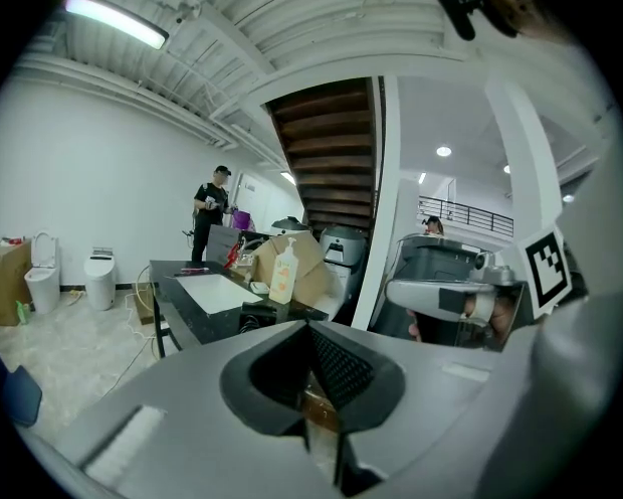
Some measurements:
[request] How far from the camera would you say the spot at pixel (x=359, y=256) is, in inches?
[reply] 68.6 in
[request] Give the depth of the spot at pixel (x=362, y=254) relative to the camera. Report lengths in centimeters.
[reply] 179.7 cm
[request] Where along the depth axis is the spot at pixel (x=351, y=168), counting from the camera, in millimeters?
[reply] 1878 mm
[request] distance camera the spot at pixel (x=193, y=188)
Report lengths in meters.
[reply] 2.065 m
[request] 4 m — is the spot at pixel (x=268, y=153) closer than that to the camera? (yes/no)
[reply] Yes
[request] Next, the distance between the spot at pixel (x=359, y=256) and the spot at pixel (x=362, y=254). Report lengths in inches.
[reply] 3.2 in
